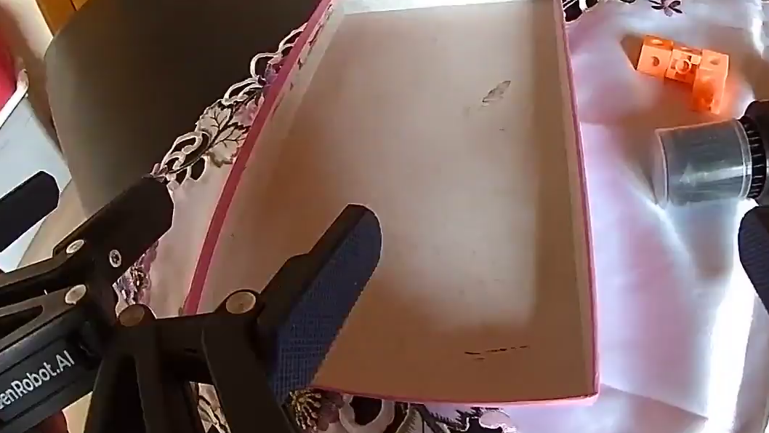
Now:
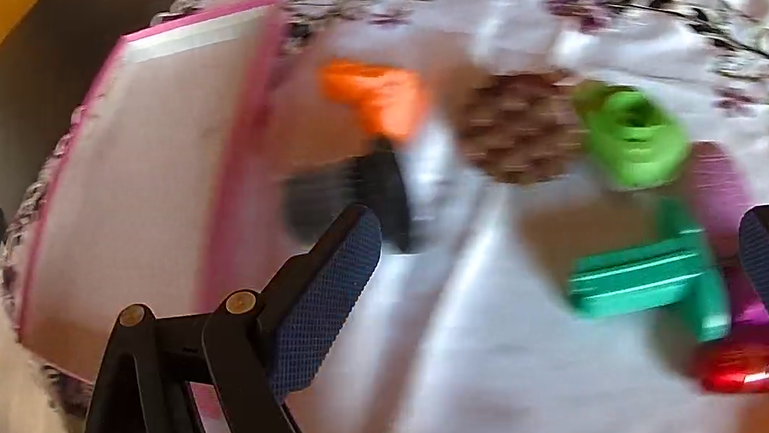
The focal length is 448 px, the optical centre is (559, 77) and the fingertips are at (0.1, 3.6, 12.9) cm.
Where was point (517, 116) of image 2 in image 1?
out of view
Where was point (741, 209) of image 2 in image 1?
out of view
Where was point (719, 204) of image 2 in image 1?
out of view
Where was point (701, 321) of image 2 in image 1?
out of view
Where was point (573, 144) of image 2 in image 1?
out of view
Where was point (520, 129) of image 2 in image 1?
out of view
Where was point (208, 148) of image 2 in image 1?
[509, 107]
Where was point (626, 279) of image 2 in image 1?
out of view
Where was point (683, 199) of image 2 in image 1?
out of view
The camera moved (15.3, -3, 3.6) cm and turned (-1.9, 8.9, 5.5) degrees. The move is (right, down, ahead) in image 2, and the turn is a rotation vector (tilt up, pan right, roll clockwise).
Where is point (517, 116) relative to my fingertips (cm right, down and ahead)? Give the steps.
Same point in image 1: out of view, so can't triangulate
Depth: about 21.7 cm
Right of the camera = (x - centre x) * depth / focal length = (517 - 559) * 21.7 / 448 = -2.0 cm
Down from the camera = (y - centre y) * depth / focal length = (116 - 77) * 21.7 / 448 = 1.9 cm
Offset = (right, down, depth) - fingertips = (-2.0, 1.9, 21.7) - (0.1, 3.6, 12.9) = (-2.1, -1.7, 8.8) cm
Is that point where the fingertips would close? no
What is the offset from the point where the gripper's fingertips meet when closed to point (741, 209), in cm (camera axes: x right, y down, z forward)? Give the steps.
Same point in image 1: out of view, so can't triangulate
Depth: about 20.6 cm
Right of the camera: about 9.2 cm
Down from the camera: about 6.7 cm
Offset = (right, down, depth) - fingertips = (9.2, 6.7, 20.6) - (0.1, 3.6, 12.9) = (9.1, 3.1, 7.7) cm
Is that point where the fingertips would close? no
